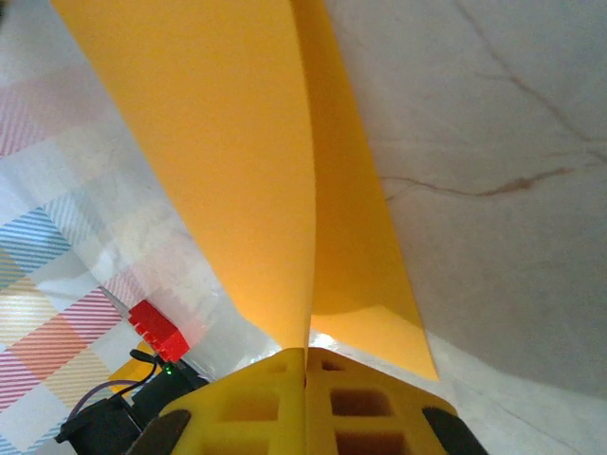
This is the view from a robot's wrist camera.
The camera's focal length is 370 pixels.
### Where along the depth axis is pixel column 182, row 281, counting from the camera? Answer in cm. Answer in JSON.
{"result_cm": 22.3}

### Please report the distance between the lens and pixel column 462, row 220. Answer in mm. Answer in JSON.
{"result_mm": 64}

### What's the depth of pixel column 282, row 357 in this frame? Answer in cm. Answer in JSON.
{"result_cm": 8.3}

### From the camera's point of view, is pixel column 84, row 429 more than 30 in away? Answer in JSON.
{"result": false}

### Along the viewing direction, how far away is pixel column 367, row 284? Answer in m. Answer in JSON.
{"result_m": 0.093}

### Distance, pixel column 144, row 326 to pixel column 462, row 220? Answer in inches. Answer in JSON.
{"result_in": 13.5}

